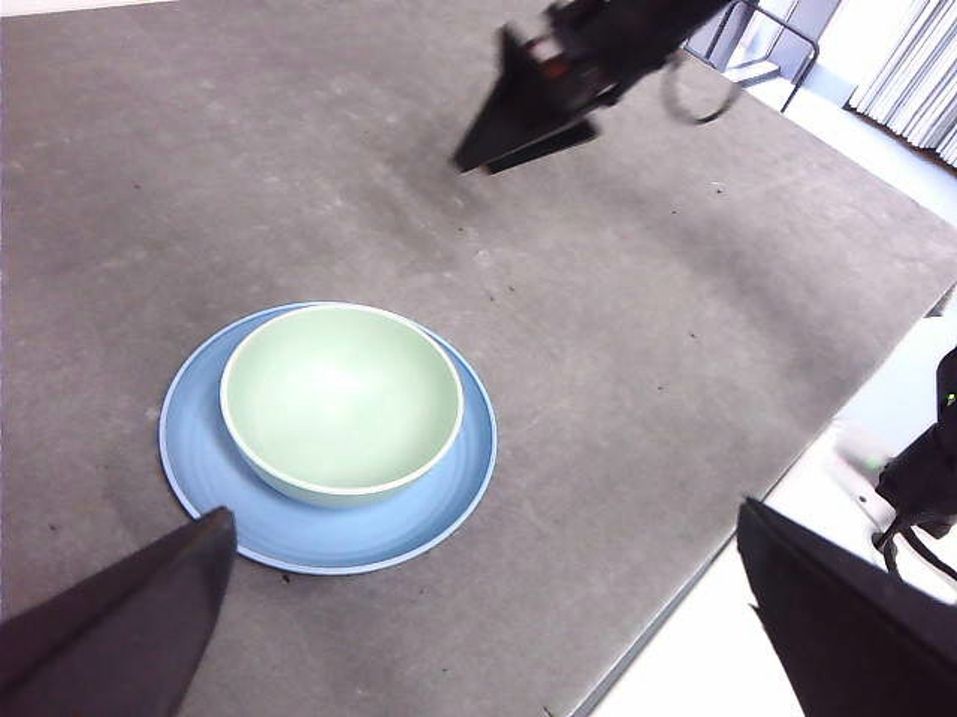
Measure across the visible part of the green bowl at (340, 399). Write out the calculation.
Real span ~ 13.9 cm
Edge pixels: (247, 461), (434, 340)
Span in pixels = sqrt((434 - 247)**2 + (461 - 340)**2) = 223 px
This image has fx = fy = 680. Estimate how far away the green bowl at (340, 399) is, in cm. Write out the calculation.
Distance = focal length * real span / span in pixels = 680 * 13.9 / 223 = 42.4 cm
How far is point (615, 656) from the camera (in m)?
0.388
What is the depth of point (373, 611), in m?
0.372
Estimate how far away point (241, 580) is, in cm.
36.6
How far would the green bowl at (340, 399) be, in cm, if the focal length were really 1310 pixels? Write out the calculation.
Distance = focal length * real span / span in pixels = 1310 * 13.9 / 223 = 81.7 cm
